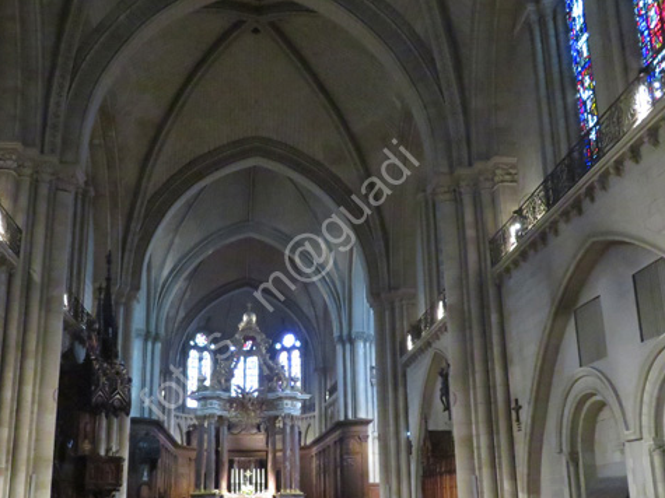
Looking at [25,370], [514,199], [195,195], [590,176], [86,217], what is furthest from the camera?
[195,195]

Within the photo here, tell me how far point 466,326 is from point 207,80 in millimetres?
12728

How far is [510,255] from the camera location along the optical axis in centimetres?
1468

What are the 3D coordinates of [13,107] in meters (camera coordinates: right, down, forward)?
(-6.58, -2.93, 15.15)

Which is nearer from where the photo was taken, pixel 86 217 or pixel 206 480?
pixel 86 217

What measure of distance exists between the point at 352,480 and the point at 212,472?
751 centimetres

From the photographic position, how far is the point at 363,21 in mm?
18204

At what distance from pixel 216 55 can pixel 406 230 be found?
26.9 ft

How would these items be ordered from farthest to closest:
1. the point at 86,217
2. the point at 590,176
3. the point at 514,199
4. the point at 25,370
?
1. the point at 86,217
2. the point at 514,199
3. the point at 25,370
4. the point at 590,176

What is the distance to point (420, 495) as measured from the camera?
21851 millimetres

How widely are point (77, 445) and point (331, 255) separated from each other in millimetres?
17045

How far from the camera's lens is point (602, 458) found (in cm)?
1216

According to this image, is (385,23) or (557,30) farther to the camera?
(385,23)

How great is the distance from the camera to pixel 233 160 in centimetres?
2613

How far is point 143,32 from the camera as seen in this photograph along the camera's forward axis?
17567mm

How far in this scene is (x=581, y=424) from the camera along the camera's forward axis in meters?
12.5

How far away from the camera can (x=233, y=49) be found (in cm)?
2322

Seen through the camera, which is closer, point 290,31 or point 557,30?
point 557,30

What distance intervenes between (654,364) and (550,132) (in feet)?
18.9

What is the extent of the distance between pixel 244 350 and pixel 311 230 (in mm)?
8768

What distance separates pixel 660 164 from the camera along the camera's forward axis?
9618 mm

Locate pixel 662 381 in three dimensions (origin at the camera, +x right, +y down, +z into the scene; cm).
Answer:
(429, 173, 990)

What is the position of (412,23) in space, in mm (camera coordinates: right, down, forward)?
(1846, -5287, 18039)
